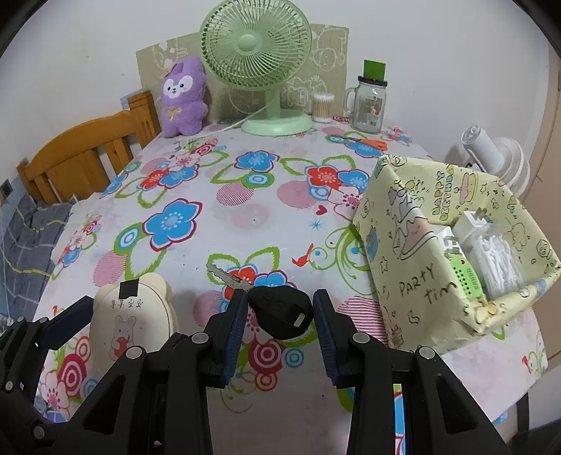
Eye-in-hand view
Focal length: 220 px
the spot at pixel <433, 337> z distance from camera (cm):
9.4
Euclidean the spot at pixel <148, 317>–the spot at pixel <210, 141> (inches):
17.2
